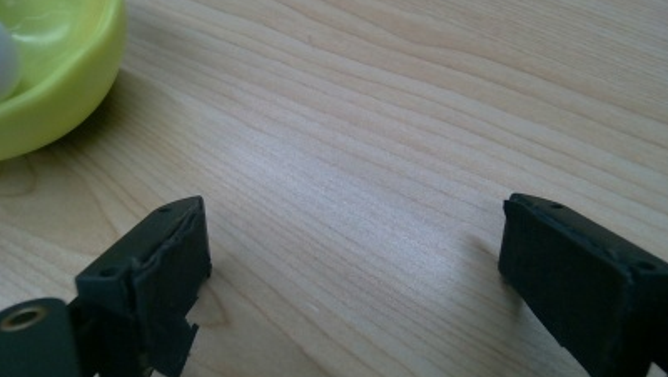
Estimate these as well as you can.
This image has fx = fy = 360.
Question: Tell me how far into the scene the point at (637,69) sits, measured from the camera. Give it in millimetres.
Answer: It's 141 mm away.

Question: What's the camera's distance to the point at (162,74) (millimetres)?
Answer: Depth: 136 mm.

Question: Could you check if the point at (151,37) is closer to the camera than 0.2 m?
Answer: yes

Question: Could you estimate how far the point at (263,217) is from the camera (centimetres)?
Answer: I'd say 11.0 cm.

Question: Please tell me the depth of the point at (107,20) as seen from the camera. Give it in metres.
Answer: Somewhere near 0.098 m.

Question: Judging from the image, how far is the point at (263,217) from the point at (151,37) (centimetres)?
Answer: About 9.5 cm apart.

